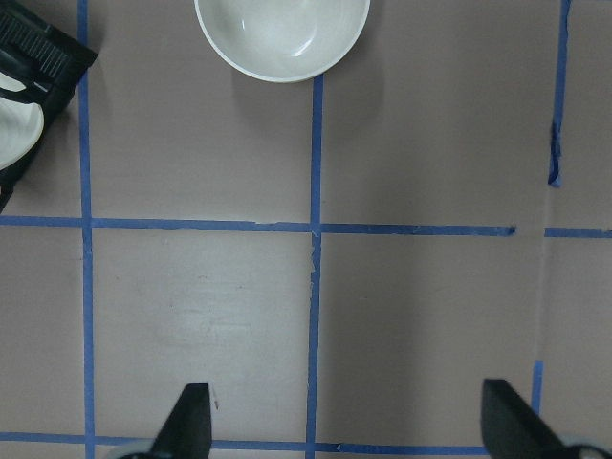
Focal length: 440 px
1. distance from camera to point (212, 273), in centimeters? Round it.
I'd say 47 cm.
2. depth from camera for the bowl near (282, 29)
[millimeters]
About 436 mm from the camera.
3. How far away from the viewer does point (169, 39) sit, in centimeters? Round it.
45 cm, roughly.
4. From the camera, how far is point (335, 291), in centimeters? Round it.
It's roughly 47 cm from the lens.
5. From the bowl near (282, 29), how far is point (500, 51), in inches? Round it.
Close to 9 in.
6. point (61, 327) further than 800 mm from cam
no
